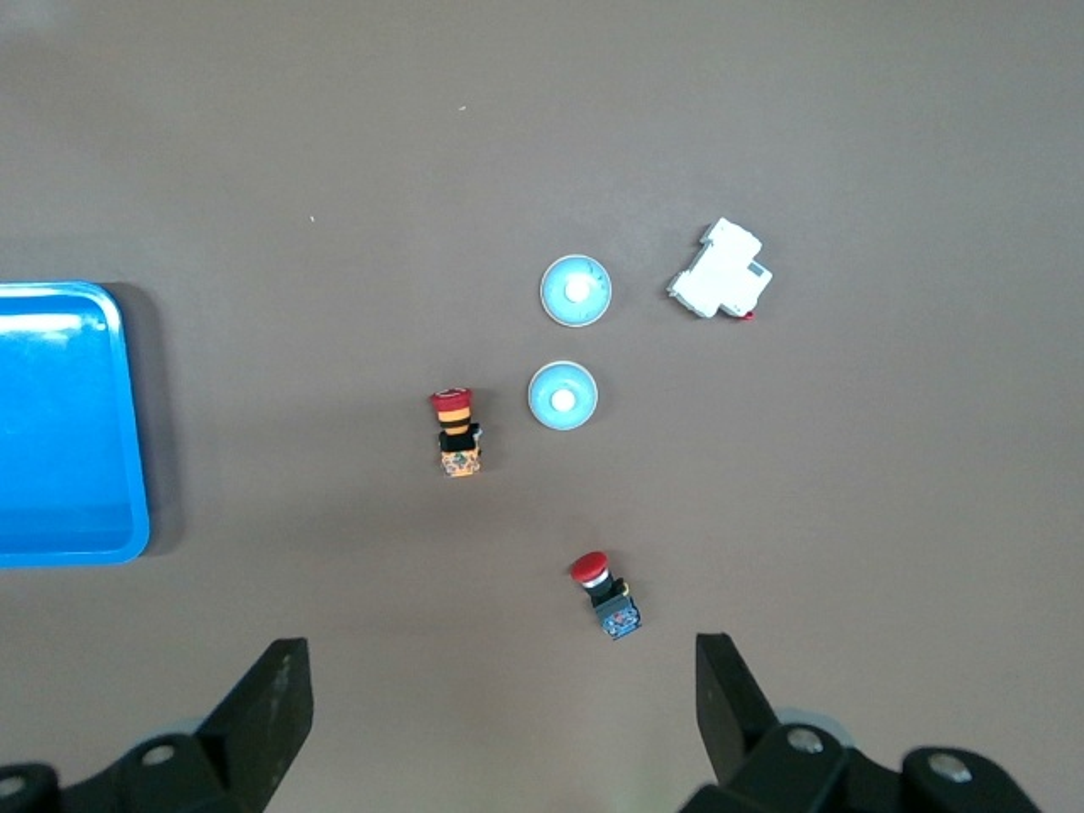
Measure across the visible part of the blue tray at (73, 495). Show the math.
Actual span ≈ 26.0 cm
Opposite edges: (74, 282), (74, 563)
Apparent span = 563 - 282 = 281 px
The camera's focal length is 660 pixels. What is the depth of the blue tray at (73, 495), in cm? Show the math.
Distance from the camera = focal length * actual span / apparent span = 660 * 26.0 / 281 = 61.1 cm
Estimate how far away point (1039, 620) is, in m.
0.643
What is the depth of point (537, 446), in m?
0.623
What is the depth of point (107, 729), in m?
0.673
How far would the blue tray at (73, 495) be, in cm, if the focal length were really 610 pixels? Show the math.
Distance from the camera = focal length * actual span / apparent span = 610 * 26.0 / 281 = 56.4 cm
